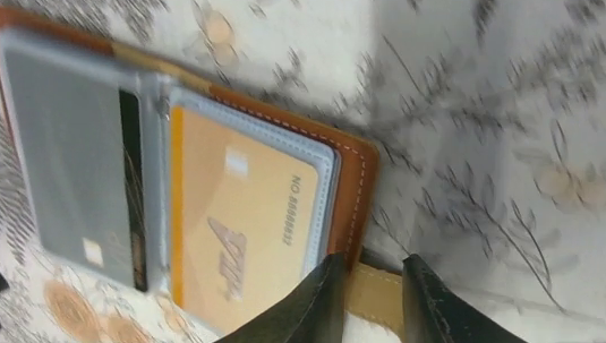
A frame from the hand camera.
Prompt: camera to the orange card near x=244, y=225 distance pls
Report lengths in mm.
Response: 161 millimeters.

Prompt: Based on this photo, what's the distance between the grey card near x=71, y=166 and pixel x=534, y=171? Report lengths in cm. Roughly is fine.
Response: 16 centimeters.

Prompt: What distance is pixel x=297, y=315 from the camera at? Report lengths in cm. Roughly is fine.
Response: 9 centimeters.

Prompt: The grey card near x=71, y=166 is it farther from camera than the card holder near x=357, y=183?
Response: Yes.

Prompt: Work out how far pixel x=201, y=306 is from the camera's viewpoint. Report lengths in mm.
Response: 190 millimeters.

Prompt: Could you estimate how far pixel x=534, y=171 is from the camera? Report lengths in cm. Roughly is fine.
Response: 12 centimeters.

